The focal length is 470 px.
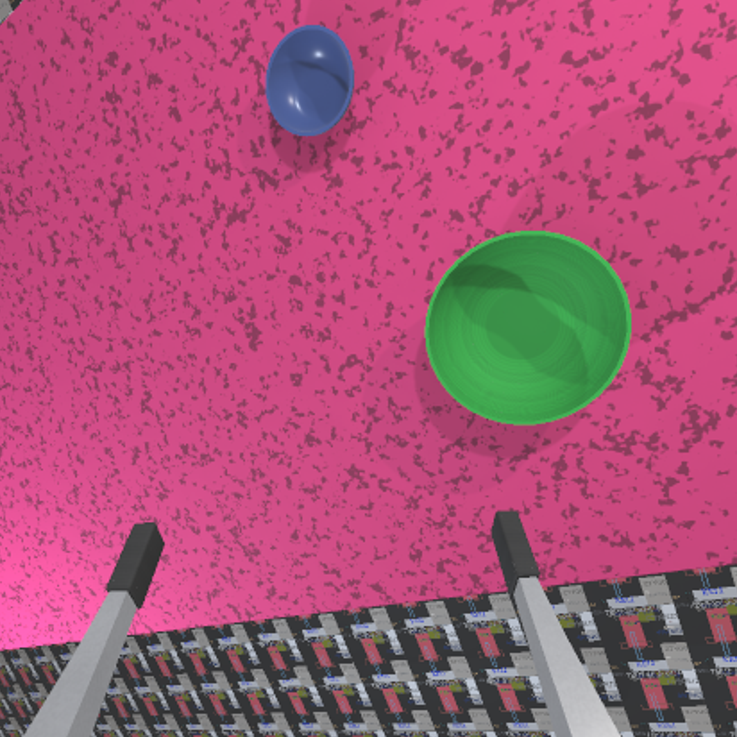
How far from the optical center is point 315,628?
1.69 meters

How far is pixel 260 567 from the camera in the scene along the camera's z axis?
0.56 m

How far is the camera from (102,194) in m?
0.52

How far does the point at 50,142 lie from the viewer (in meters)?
0.52

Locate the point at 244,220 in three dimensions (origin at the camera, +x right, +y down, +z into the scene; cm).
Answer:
(-12.5, -14.6, 47.0)

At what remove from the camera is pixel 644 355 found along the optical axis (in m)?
0.38

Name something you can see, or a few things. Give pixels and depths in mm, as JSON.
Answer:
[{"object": "bowl", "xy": [528, 328], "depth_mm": 404}]

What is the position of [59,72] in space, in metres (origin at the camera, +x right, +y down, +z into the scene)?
(-0.326, -0.310, 0.500)

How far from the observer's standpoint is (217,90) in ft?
1.48

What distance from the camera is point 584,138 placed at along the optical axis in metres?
0.37

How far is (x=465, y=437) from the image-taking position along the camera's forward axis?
1.461ft
